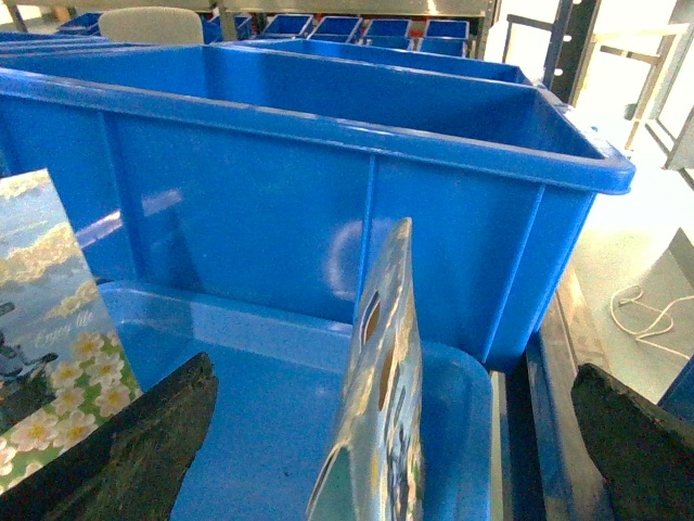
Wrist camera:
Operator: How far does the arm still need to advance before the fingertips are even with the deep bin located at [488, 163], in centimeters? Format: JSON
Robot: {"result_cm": 16.2}
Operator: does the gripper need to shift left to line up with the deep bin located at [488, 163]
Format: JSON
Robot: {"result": false}
